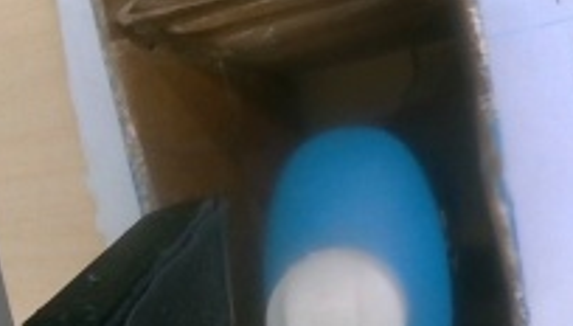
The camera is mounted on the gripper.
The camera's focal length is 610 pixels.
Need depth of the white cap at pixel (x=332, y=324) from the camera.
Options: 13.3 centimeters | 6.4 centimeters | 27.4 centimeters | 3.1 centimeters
13.3 centimeters
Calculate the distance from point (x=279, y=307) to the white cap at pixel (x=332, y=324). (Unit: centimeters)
1.4 centimeters.
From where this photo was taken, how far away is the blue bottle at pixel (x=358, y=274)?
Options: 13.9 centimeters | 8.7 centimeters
13.9 centimeters
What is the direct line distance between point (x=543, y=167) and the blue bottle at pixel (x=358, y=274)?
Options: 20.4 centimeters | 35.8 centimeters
20.4 centimeters
